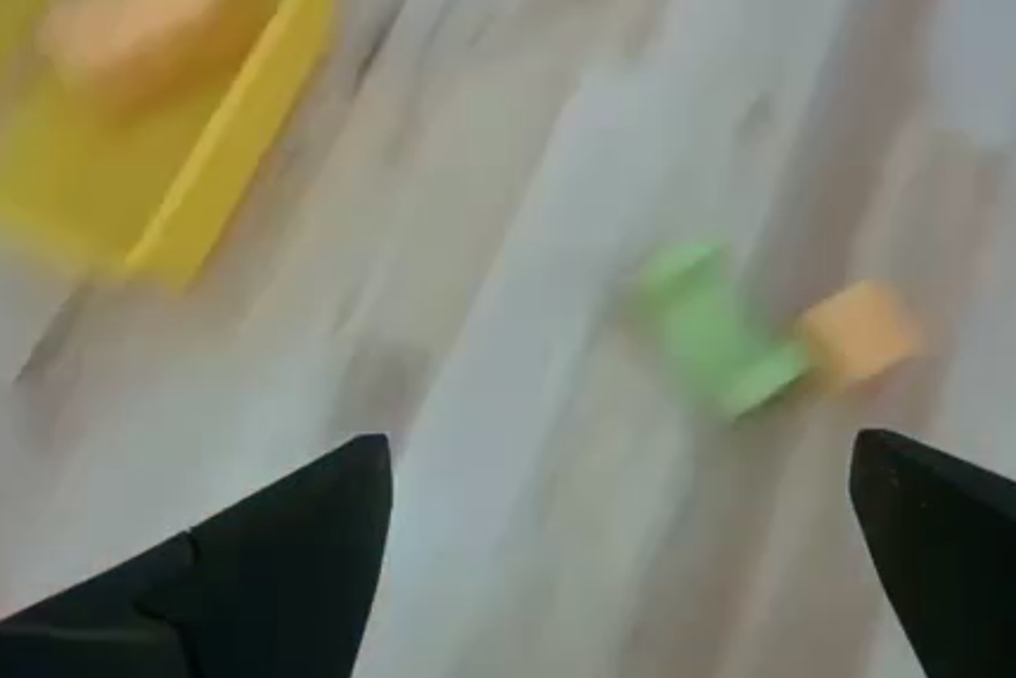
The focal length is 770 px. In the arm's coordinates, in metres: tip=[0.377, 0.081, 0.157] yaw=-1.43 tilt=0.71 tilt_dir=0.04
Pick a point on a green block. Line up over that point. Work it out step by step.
Green block: pixel (740, 366)
Spot straight below the gripper: (538, 556)
Gap right in the picture ≈ 0.067 m
Gap up in the picture ≈ 0.062 m
Picture right, in the arm's axes = (cos(yaw), sin(yaw)) = (cos(-1.43), sin(-1.43)) = (0.140, -0.990)
Picture up, in the arm's axes = (-sin(yaw), cos(yaw)) = (0.990, 0.140)
Move = gap right × picture right + gap up × picture up = 0.067 × (0.140, -0.990) + 0.062 × (0.990, 0.140) = (0.071, -0.058) m
Target = tip + move = (0.377, 0.081) + (0.071, -0.058) = (0.448, 0.023) m
Distance to move = √(0.071² + (-0.058)²) = 0.092 m
Already lined up (within 0.02 m)? 0.092 ≥ 0.02, so no
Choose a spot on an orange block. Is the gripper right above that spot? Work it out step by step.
Orange block: pixel (860, 330)
Spot straight below the gripper: (538, 556)
Gap right in the picture ≈ 0.106 m
Gap up in the picture ≈ 0.072 m
Picture right, in the arm's axes = (cos(yaw), sin(yaw)) = (cos(-1.43), sin(-1.43)) = (0.140, -0.990)
Picture up, in the arm's axes = (-sin(yaw), cos(yaw)) = (0.990, 0.140)
Move = gap right × picture right + gap up × picture up = 0.106 × (0.140, -0.990) + 0.072 × (0.990, 0.140) = (0.086, -0.095) m
Target = tip + move = (0.377, 0.081) + (0.086, -0.095) = (0.463, -0.014) m
Distance to move = √(0.086² + (-0.095)²) = 0.128 m
Lined up (within 0.02 m)? 0.128 ≥ 0.02, so no
